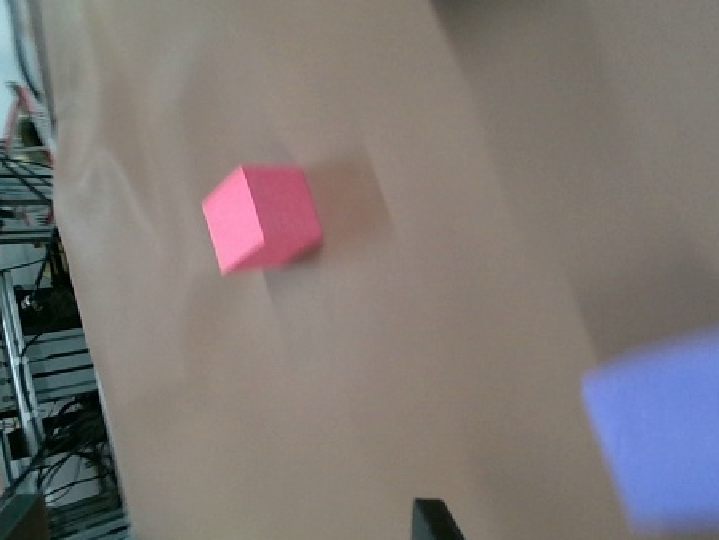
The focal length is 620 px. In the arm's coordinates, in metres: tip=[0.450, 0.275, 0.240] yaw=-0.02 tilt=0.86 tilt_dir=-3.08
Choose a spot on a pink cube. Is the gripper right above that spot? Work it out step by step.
Pink cube: pixel (263, 217)
Going straight down, the gripper lands at: (603, 343)
Gap right in the picture ≈ -0.214 m
Gap up in the picture ≈ 0.058 m
Picture right, in the arm's axes = (cos(yaw), sin(yaw)) = (cos(-0.02), sin(-0.02)) = (1.000, -0.020)
Picture up, in the arm's axes = (-sin(yaw), cos(yaw)) = (0.020, 1.000)
Move = gap right · picture right + gap up · picture up = -0.214 · (1.000, -0.020) + 0.058 · (0.020, 1.000) = (-0.213, 0.062) m
New position = tip + move = (0.450, 0.275) + (-0.213, 0.062) = (0.237, 0.337) m
Distance to move = √((-0.213)² + 0.062²) = 0.222 m
Lined up (within 0.02 m)? 0.222 ≥ 0.02, so no
